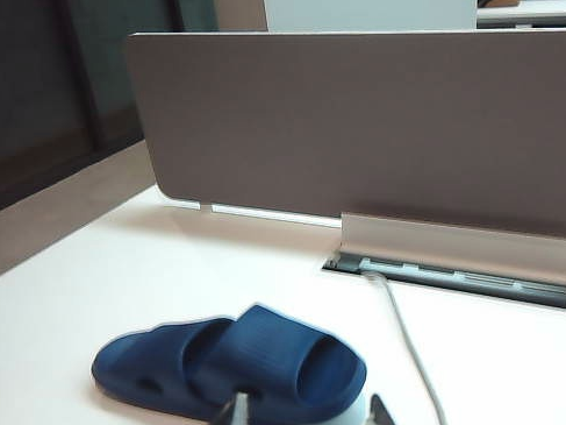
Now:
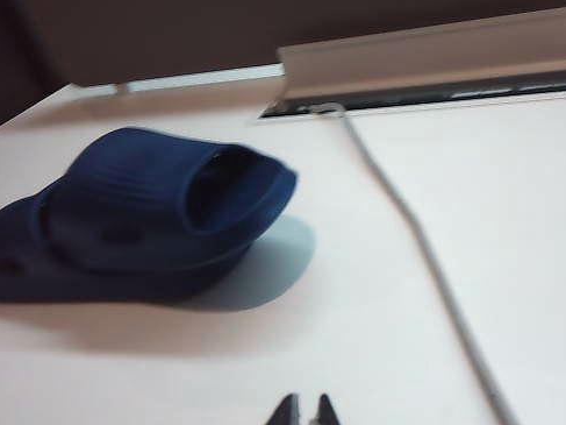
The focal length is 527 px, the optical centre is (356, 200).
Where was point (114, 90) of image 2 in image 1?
[197, 206]
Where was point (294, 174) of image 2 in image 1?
[365, 367]
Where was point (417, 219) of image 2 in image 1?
[440, 404]
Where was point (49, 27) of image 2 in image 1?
[160, 152]
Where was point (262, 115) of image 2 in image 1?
[323, 267]
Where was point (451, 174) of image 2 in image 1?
[467, 367]
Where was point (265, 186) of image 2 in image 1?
[348, 375]
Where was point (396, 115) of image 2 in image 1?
[429, 296]
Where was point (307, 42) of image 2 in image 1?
[364, 210]
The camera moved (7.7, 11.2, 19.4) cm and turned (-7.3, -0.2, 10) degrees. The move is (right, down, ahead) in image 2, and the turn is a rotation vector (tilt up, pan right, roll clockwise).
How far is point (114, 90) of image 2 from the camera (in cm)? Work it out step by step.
Match in image 1: (197, 206)
Lens distortion: small
Without the rotation = (197, 206) rotated by (7.3, 0.2, -10) degrees = (196, 167)
Shift in x = 196 - 114 = 82 px
Pixels from centre = 196 - 356 = -160 px
Depth = (focal length * move right - pixels from centre * move ahead) / shift = (527 * 7.7 - (-160) * 19.4) / 82 = (4057.9 - (-3104)) / 82 = 7161.9 / 82 = 87.3 cm
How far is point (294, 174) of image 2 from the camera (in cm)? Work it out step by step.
Match in image 1: (365, 367)
Lens distortion: small
Without the rotation = (365, 367) rotated by (7.3, 0.2, -10) degrees = (389, 292)
Shift in y = 292 - 174 = 118 px
Pixels from centre = 292 - 200 = 92 px
Depth = (focal length * move down - pixels from centre * move ahead) / shift = (527 * 11.2 - 92 * 19.4) / 118 = (5902.4 - 1784.8) / 118 = 4117.6 / 118 = 34.9 cm
